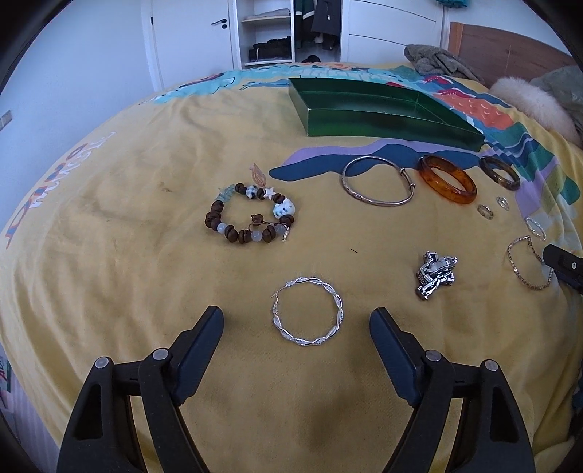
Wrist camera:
Q1. Depth of the spot at <264, 340> from the viewer? Report lengths in cm. Roughly is fine.
A1. 11

Q2. Let me check the distance from the spot at <197, 193> to the spot at <264, 340>. Report lengths in cm. Roughly is fine.
A2. 14

Q3. Give me the range from the camera to the spot at <464, 310>. Report lengths in cm. Roughly is fine.
A3. 11

Q4. From where this photo was taken, how far away is the spot at <315, 291>? Report lengths in cm. Roughly is fine.
A4. 13

Q5. How far away from the viewer does the spot at <197, 193> sit? Report lengths in cm. Roughly is fine.
A5. 18

Q6. depth of the spot at <337, 333>
Report lengths in cm. Roughly is fine.
A6. 11

Q7. what's the gap in depth from the spot at <186, 291> to the spot at <164, 155>
Report lengths in cm. Roughly is fine.
A7. 10

